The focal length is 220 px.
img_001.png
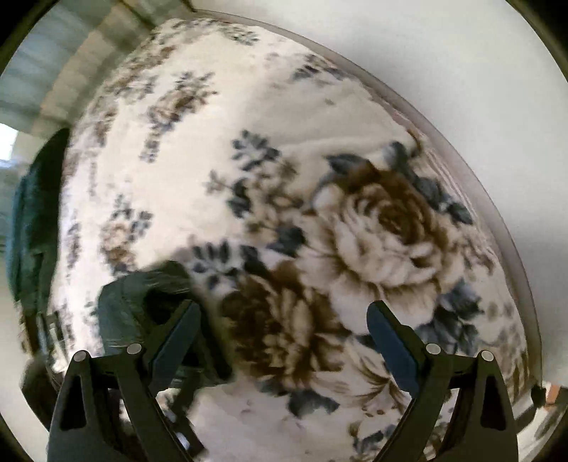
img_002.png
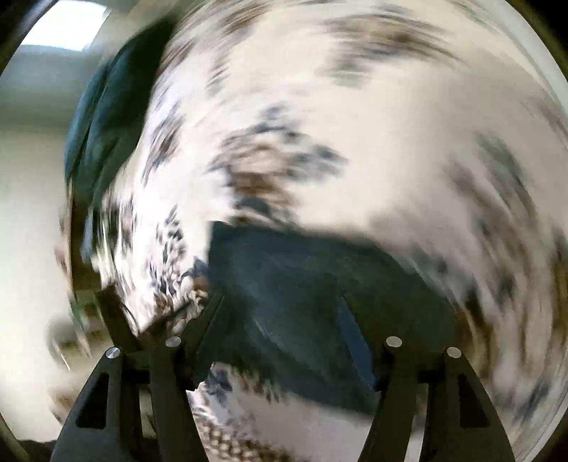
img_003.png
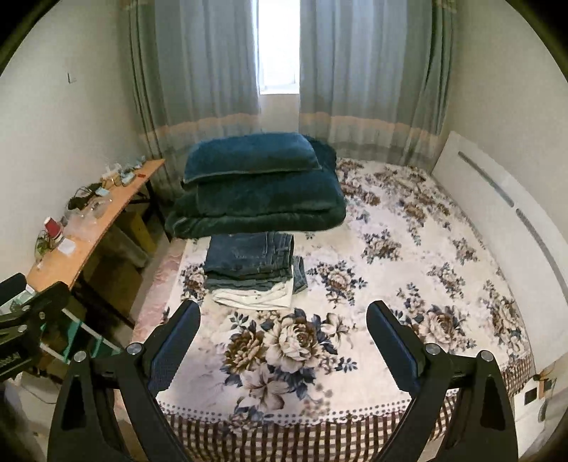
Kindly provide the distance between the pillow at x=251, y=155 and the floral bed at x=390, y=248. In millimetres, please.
Just about 757 millimetres.
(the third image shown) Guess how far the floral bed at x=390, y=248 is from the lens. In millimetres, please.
I'd say 897 millimetres.
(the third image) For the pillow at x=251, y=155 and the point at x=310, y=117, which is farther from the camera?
That's the point at x=310, y=117.
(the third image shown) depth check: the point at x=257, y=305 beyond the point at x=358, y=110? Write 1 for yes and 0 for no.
0
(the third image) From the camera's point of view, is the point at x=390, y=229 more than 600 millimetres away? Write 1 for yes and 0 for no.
1
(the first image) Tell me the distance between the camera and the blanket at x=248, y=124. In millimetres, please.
Approximately 300 millimetres.
